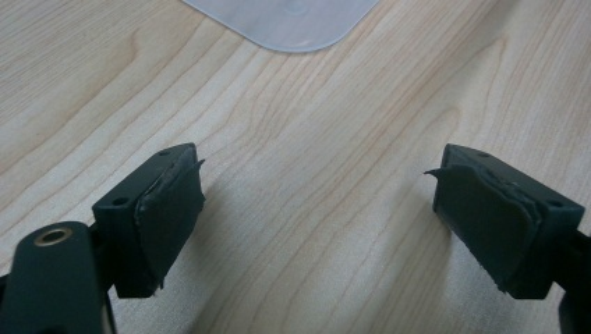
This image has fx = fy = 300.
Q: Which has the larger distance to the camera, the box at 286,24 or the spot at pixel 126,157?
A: the box at 286,24
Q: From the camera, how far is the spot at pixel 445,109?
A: 4.6 inches
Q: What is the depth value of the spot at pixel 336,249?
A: 3.8 inches
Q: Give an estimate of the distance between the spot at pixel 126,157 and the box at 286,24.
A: 3.5 inches
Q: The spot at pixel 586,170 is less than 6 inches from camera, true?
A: yes
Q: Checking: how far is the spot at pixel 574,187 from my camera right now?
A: 4.1 inches
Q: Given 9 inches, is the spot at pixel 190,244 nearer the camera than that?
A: yes
